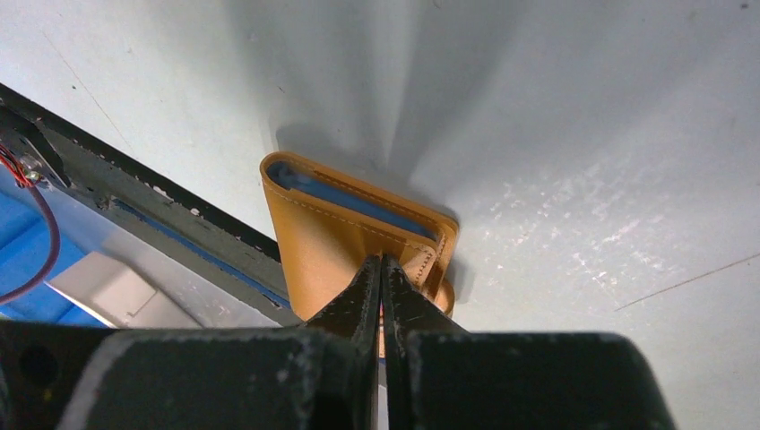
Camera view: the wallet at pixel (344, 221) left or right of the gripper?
Left
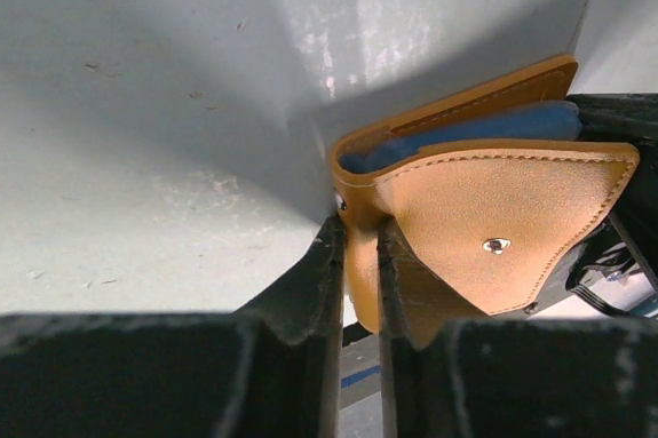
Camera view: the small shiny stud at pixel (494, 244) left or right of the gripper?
Right
